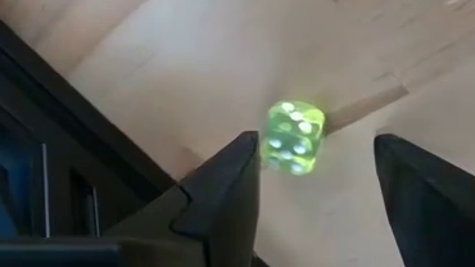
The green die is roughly 1.4 centimeters across.
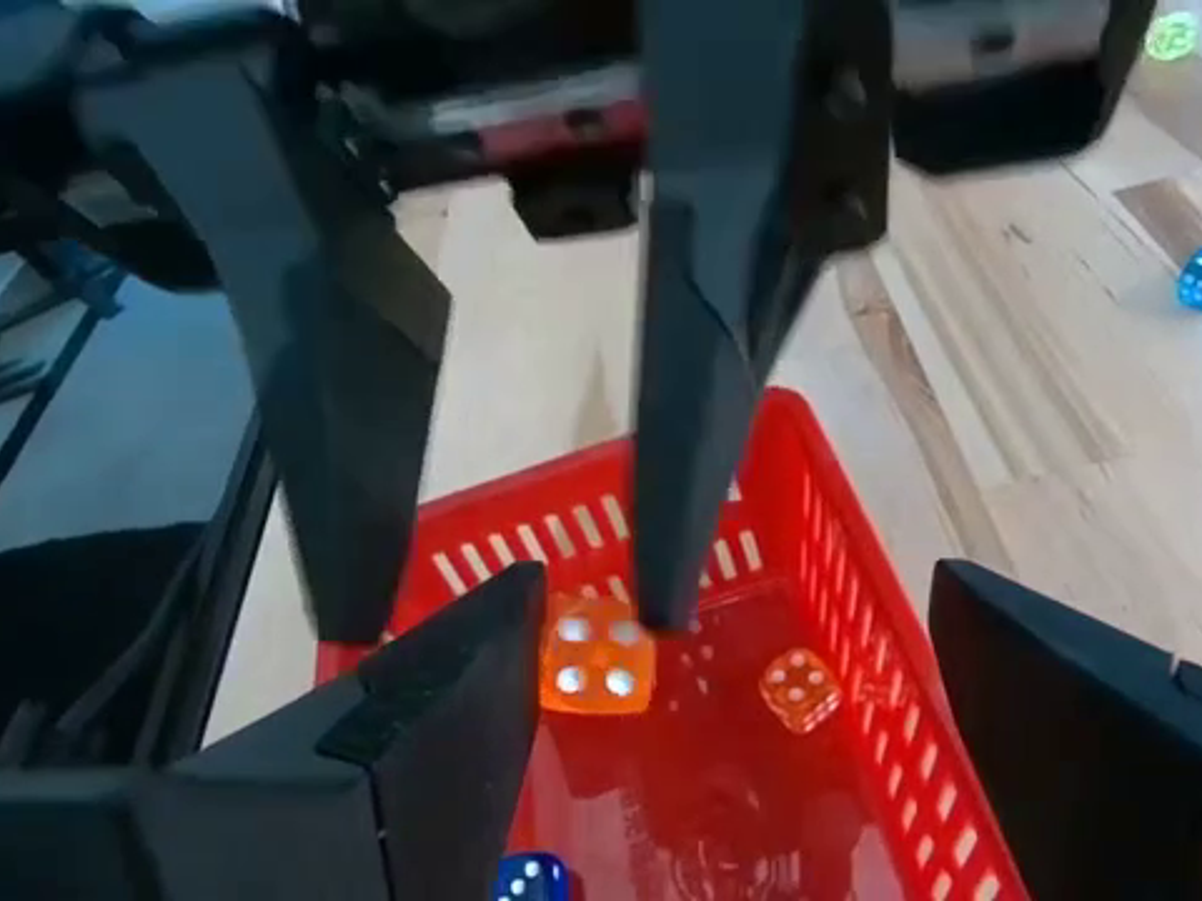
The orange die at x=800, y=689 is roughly 1.5 centimeters across.
